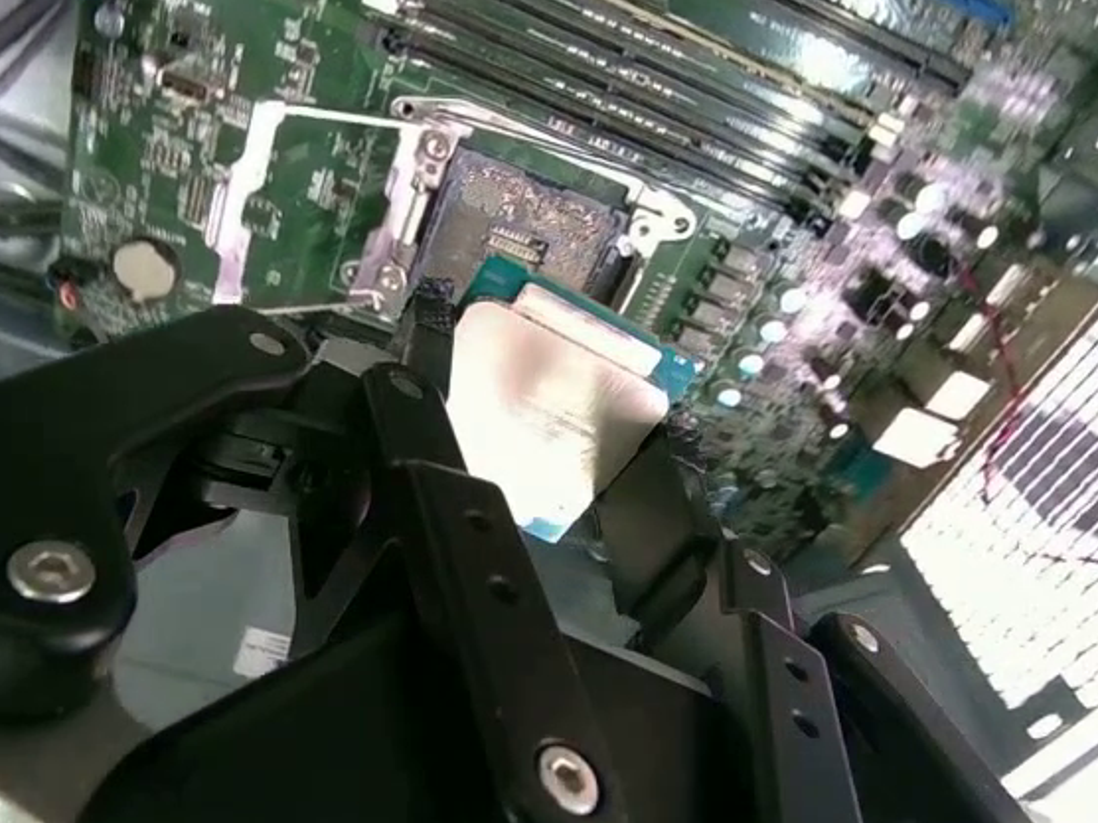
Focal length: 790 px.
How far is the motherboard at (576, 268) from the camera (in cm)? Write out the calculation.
Physical size ≈ 31.8 cm
Opposite edges: (60, 268), (1049, 268)
Apparent size = 1049 − 60 = 989 px
Distance = focal length × physical size ÷ apparent size = 790 × 31.8 ÷ 989 = 25.4 cm
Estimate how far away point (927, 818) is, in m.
0.090
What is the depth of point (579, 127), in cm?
23.6
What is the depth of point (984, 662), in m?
0.229
